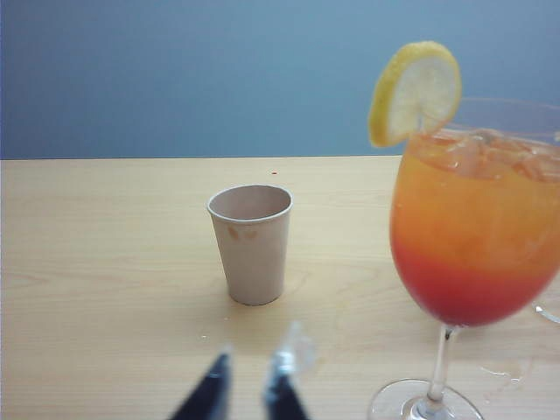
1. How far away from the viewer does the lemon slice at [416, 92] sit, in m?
0.169 metres.
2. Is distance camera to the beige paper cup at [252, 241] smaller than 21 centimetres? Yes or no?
No.
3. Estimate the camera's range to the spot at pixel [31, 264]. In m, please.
0.430 metres.
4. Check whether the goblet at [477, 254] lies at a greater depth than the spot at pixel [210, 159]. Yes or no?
No.
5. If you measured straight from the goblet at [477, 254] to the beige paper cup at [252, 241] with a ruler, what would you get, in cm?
19.7 centimetres.
